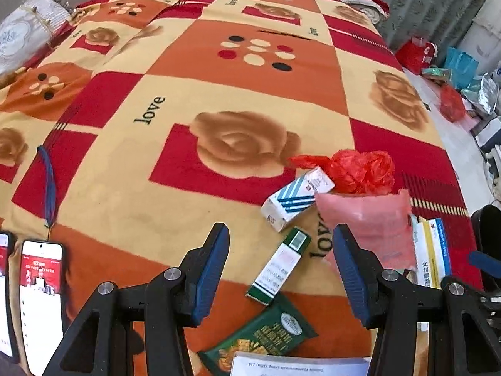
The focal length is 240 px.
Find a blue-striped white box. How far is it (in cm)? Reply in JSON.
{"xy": [295, 199], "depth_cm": 21.6}
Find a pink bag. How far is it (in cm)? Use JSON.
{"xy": [365, 225], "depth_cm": 17.3}
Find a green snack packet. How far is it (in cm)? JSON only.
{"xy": [260, 336], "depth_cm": 15.8}
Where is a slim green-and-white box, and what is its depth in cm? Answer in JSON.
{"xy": [278, 265], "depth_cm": 18.6}
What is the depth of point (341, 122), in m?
0.34
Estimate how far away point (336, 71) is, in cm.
42.5
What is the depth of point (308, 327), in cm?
16.9
